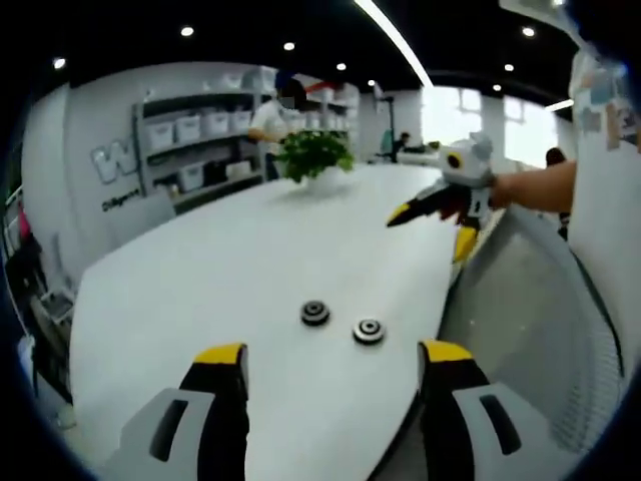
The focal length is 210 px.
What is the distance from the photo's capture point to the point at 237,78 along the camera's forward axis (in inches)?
70.23

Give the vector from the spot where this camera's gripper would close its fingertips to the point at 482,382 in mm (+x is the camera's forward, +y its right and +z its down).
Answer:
(-59, 60, -3)

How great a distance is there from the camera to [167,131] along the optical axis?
136.8 centimetres

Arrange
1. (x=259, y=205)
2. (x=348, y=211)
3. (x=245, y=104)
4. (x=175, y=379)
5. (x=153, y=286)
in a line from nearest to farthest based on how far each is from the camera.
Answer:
(x=175, y=379) < (x=153, y=286) < (x=348, y=211) < (x=259, y=205) < (x=245, y=104)

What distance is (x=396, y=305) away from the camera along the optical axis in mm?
323

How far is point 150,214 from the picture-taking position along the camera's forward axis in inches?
34.48

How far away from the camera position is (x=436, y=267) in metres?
0.401

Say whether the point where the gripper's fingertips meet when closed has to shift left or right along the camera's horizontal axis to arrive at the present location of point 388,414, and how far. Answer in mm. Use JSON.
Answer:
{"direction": "right", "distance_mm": 61}

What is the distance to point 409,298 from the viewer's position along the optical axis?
0.332 m

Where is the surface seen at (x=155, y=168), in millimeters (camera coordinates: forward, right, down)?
(1734, -1991, -896)

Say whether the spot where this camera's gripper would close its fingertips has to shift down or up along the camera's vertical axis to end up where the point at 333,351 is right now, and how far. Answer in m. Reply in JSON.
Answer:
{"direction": "down", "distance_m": 0.080}

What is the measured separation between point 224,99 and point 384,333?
273.7 cm

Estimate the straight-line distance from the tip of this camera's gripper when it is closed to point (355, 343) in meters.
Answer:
0.171

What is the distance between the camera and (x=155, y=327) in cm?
28.3

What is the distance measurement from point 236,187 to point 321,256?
2644mm

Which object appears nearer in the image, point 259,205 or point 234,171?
point 259,205

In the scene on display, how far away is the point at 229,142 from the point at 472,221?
2.969 m

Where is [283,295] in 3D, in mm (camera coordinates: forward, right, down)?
(365, -79, 86)

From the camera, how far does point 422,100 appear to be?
12.326 feet

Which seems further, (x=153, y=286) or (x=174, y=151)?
(x=174, y=151)

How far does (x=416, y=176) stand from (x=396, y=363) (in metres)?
1.271

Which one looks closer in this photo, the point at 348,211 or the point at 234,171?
the point at 348,211

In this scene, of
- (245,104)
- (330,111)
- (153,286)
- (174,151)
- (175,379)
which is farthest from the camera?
(330,111)

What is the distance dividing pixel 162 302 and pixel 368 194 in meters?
0.836

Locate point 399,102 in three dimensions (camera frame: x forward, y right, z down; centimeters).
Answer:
(406.1, 169.6, -344.8)

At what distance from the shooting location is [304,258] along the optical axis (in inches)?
18.65

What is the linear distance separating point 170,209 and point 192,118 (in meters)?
1.235
